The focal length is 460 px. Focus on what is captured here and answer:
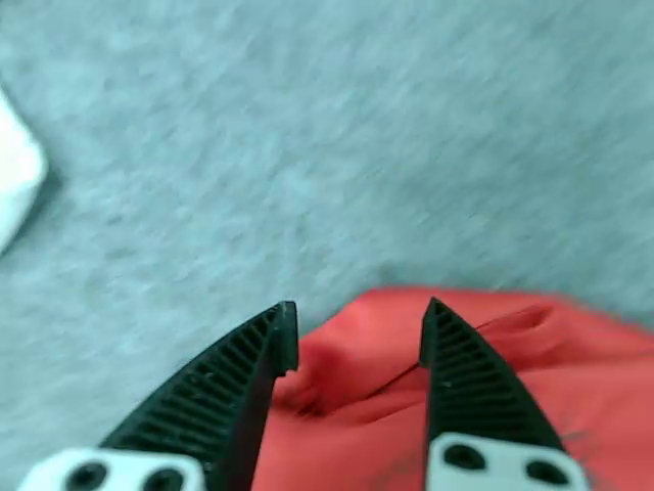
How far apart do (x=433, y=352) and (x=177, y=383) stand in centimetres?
5.6

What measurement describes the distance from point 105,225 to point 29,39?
3.06 inches

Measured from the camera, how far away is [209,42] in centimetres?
18.7

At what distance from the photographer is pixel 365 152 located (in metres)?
0.20

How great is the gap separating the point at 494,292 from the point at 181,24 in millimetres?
176

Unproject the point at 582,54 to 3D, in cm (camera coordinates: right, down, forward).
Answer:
(11.3, -7.8, 19.6)

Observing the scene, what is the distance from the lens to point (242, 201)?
19.8 centimetres

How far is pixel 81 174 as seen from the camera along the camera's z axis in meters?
0.19

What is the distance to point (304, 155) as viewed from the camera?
19.7 centimetres

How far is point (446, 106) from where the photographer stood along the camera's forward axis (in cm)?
19.8

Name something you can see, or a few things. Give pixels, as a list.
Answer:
- red shirt (393, 435)

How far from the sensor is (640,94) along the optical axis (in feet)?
0.66

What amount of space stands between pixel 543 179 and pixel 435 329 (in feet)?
0.42

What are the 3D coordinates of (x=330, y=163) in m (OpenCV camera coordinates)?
(0.007, -0.034, 0.199)

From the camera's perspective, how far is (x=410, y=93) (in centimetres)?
19.8
